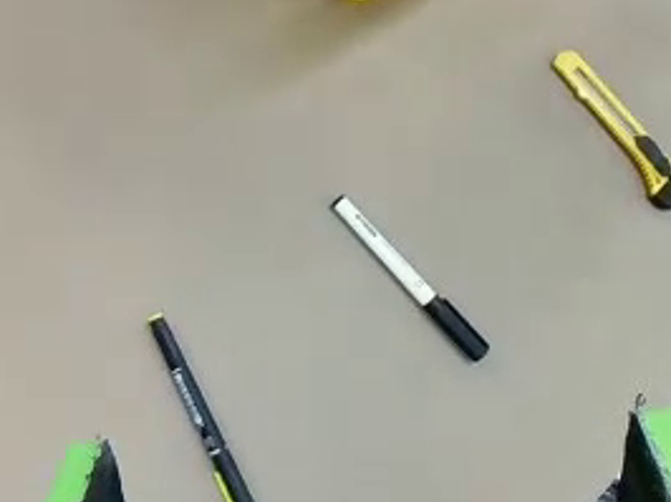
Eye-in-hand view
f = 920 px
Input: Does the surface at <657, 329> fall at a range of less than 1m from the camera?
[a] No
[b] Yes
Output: b
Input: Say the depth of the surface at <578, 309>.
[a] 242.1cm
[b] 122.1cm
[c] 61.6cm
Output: c
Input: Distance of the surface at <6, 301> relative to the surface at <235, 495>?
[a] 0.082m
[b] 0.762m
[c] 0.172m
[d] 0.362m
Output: c
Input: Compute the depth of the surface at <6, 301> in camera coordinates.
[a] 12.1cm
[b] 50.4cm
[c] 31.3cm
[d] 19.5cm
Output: b
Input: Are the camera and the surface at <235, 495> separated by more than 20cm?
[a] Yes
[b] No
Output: a
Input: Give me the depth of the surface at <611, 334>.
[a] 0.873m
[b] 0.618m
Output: b
